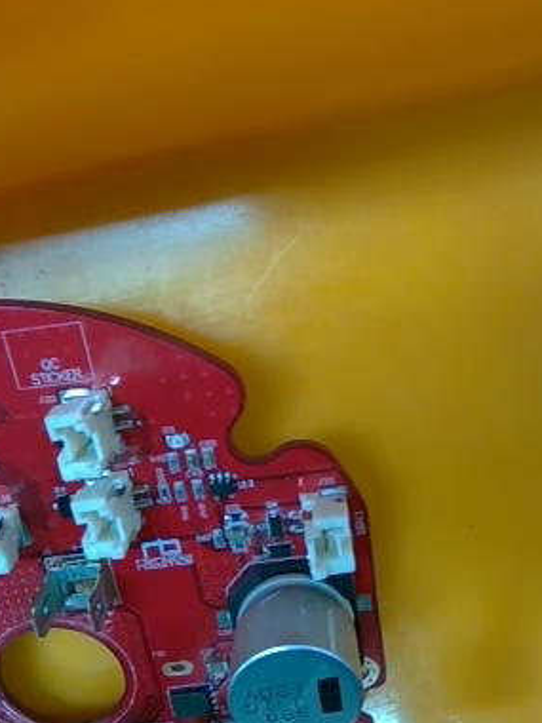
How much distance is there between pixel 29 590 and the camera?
10.1 cm

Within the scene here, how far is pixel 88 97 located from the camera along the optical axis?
9.8 centimetres

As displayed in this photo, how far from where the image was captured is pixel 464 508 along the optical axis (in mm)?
106

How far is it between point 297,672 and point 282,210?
0.194ft

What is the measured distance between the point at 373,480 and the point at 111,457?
37 millimetres

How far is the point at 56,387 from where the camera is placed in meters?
0.09

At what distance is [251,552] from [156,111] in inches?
2.29

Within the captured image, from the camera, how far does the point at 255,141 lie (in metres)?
0.10

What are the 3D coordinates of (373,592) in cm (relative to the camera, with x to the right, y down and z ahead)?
(1.4, 3.2, 10.1)

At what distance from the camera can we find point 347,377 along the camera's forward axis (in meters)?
0.10

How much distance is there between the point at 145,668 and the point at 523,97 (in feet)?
0.31

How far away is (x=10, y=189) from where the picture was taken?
0.331 ft

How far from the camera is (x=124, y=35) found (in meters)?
0.10

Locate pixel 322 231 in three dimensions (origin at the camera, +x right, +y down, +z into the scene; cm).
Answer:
(0.7, -1.7, 10.0)

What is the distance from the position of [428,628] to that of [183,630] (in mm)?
37

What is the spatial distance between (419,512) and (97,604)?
4.7 centimetres

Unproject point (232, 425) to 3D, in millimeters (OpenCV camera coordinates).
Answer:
(-5, 8, 96)

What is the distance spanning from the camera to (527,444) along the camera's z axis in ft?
0.34
